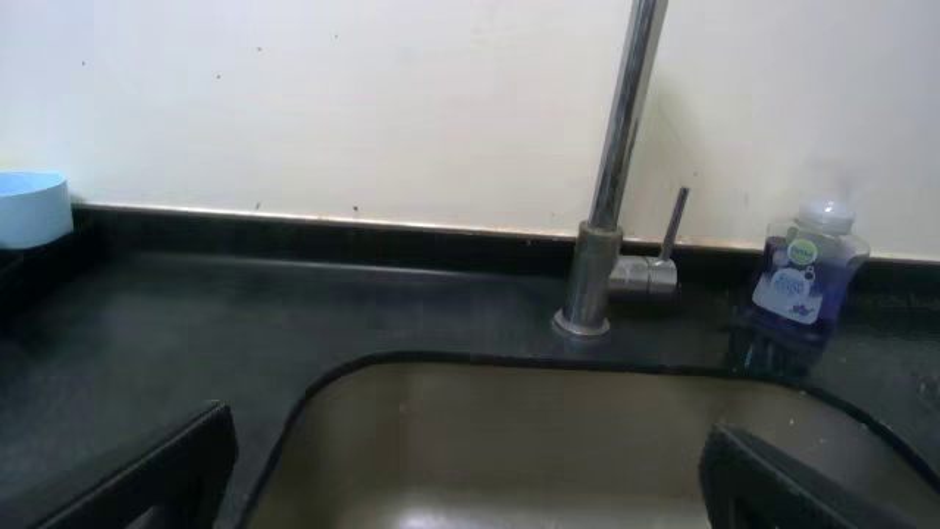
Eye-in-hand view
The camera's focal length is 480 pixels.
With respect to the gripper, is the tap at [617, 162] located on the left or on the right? right
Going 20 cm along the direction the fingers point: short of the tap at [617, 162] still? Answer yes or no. yes
